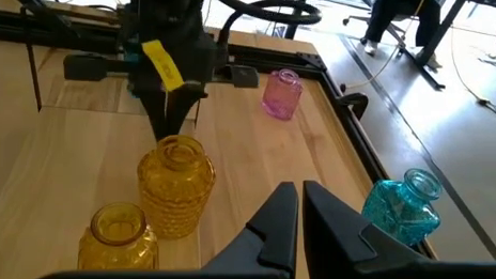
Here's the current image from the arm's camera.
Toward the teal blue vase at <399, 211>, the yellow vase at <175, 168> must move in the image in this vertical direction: down.
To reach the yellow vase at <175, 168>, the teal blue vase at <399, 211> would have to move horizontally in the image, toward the left.
